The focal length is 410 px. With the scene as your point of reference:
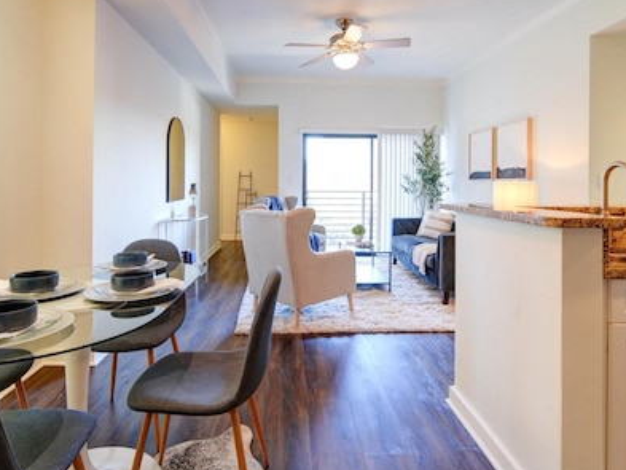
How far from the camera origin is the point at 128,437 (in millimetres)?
2043

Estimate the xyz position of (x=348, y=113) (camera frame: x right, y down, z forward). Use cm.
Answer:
(52, -189, 608)

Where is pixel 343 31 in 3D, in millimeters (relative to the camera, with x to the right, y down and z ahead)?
(284, -1985, 3723)

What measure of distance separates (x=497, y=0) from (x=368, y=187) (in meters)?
3.60

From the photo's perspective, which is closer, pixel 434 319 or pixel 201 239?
pixel 434 319

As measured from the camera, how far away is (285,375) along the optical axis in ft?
8.91

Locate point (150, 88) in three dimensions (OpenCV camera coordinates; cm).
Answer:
(-149, -135, 351)

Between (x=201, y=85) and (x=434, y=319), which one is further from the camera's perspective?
(x=201, y=85)

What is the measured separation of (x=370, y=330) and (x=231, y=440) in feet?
5.43

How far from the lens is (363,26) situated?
12.5 ft

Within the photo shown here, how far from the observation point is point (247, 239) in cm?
352

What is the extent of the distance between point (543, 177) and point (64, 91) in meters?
4.01

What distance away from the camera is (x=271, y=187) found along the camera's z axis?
27.8ft

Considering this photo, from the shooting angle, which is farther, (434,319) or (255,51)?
(255,51)

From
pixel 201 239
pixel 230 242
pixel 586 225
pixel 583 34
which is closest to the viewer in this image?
pixel 586 225

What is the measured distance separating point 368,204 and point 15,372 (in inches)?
221

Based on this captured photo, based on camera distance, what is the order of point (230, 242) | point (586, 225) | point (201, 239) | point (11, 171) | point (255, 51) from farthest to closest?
point (230, 242) > point (201, 239) > point (255, 51) > point (11, 171) > point (586, 225)

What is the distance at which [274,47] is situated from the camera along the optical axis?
4.53m

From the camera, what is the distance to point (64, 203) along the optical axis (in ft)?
8.39

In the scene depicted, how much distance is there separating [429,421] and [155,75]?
11.4 ft

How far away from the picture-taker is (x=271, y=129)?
8174 mm

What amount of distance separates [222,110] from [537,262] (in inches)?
237

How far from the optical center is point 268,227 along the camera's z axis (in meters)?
3.26
